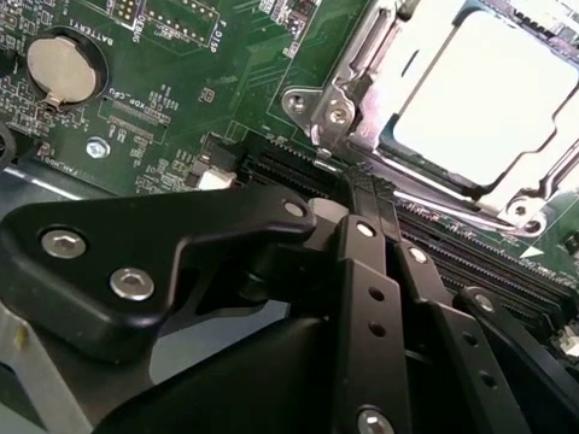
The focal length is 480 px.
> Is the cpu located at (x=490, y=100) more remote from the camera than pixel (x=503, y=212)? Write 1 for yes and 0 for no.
0
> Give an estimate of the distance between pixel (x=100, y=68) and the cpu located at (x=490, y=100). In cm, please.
11.5 cm
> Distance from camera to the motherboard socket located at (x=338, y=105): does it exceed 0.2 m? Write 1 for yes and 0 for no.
0
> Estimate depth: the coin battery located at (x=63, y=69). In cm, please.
14.6 cm
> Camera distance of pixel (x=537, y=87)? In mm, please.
131 mm
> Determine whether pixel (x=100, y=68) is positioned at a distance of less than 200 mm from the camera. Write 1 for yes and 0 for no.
1
